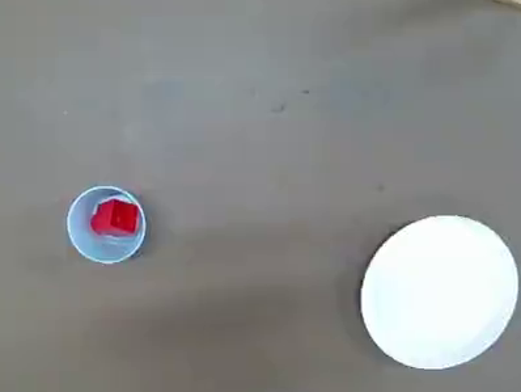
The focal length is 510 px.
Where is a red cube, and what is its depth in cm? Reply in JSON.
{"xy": [115, 215], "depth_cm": 53.7}
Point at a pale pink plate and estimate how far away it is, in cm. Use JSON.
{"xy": [439, 293], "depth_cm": 58.9}
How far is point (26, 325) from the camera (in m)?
0.601
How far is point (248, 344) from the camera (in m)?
0.610
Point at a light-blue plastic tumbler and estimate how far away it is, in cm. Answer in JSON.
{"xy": [80, 231], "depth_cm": 53.0}
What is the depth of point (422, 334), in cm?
59.7
